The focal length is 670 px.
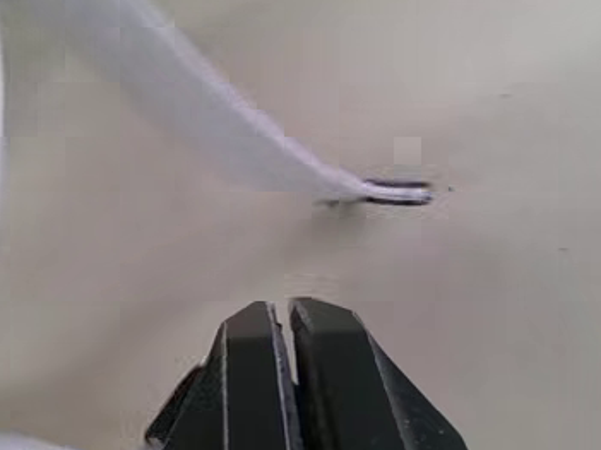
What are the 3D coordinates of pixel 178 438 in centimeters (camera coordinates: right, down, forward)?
(-1.3, 2.3, 7.0)

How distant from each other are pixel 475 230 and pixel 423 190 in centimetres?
1.3

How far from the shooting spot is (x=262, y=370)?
7.4 centimetres

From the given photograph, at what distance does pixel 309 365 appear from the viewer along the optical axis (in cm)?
7.3

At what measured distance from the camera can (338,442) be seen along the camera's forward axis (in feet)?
0.205

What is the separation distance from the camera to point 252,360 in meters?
0.076

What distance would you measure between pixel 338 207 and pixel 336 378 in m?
0.065

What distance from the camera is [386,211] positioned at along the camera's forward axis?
0.133 m

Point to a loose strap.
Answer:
(197, 88)

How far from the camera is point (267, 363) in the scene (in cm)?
7.5

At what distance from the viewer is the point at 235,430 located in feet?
0.220

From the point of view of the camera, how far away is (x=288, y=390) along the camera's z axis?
0.234 ft

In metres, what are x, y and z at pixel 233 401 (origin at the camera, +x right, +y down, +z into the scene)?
(-0.007, 0.019, 0.070)
